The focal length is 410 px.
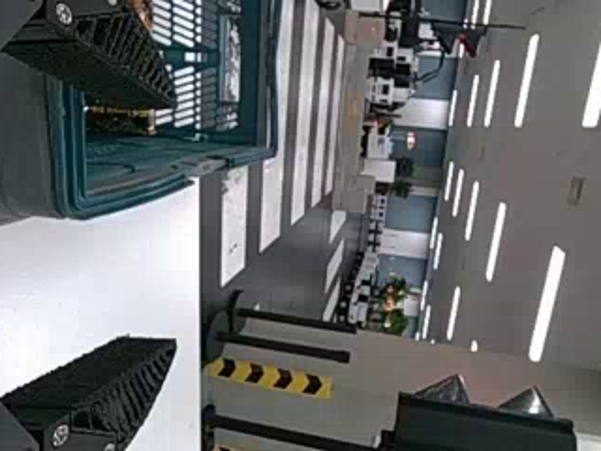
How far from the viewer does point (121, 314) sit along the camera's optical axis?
49.8cm

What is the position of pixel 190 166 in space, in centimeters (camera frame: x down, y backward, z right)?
(-4.3, -30.0, -7.9)

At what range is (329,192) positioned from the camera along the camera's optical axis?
6289 millimetres

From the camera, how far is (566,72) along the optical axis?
4208 millimetres

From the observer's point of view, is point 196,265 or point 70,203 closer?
point 70,203

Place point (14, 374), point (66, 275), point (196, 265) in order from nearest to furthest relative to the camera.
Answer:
point (14, 374) → point (66, 275) → point (196, 265)

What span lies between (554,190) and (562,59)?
60.83 inches

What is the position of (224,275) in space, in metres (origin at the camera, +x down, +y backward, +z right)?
(0.328, -2.725, -0.497)

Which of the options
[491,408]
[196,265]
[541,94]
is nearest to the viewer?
[196,265]

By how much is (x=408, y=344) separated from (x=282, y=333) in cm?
96.7

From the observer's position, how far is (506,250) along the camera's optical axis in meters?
5.57

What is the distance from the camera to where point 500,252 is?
5.84 meters

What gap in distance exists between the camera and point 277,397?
2608 mm

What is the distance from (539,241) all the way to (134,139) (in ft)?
15.92

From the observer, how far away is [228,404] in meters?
2.70

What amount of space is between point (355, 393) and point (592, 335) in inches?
78.94

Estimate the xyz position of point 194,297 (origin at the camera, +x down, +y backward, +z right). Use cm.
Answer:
(11.8, -67.5, -17.2)

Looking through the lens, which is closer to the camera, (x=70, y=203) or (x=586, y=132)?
(x=70, y=203)

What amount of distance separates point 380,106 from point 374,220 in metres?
4.16

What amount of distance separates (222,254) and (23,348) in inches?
90.63

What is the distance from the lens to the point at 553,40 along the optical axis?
4.73 m

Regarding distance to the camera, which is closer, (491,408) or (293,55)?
(491,408)

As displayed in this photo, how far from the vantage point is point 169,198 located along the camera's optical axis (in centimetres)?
56.8
